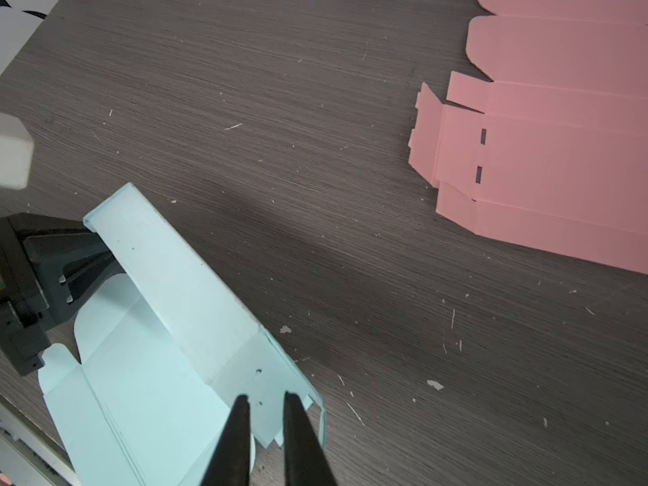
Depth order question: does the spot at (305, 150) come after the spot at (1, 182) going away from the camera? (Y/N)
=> Y
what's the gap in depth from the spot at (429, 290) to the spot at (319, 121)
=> roughly 2.3 inches
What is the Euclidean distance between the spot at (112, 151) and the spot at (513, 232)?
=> roughly 18.4 inches
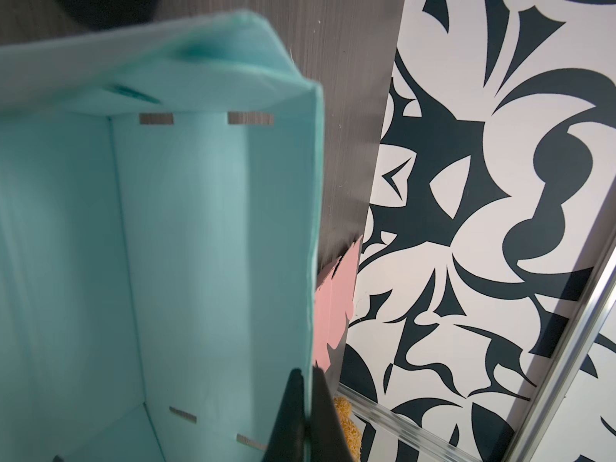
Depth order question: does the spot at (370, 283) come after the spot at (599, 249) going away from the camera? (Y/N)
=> Y
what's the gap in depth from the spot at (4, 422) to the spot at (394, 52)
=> roughly 14.5 inches
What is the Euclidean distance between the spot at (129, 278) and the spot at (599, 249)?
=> roughly 26.8 inches
